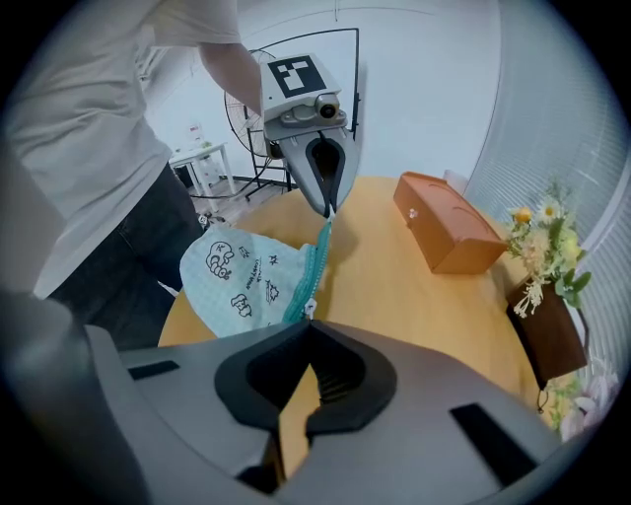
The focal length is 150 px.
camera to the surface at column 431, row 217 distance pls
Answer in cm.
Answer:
21.6cm from the camera.
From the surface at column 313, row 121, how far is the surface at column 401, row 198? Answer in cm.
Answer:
The distance is about 28.0cm.
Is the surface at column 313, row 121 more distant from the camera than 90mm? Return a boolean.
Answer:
true
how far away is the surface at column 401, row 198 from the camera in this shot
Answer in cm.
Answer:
It's about 32.2cm away.
